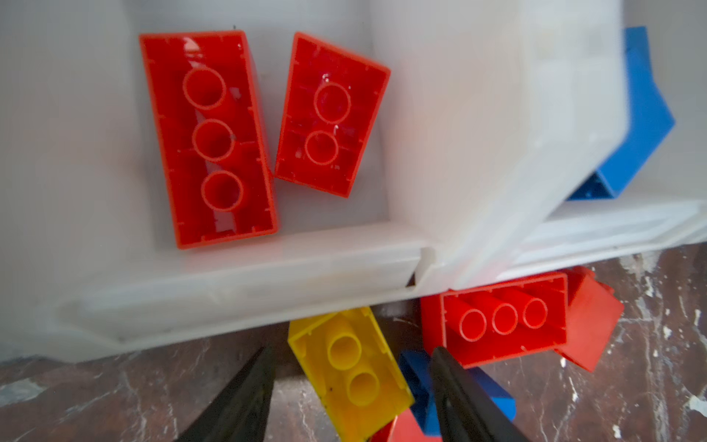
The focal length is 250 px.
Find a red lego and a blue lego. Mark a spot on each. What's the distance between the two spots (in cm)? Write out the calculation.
Red lego: at (337, 83), depth ~ 8.5 cm
Blue lego: at (644, 118), depth ~ 8.6 cm
Difference across the image ~ 10.7 cm
Depth difference = 8.6 - 8.5 = 0.1 cm
Distance = sqrt(difference across the image**2 + depth difference**2) = sqrt(10.7**2 + 0.1**2) = 10.7 cm
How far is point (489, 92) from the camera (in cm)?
5.1
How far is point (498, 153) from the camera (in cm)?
5.0
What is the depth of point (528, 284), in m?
0.115
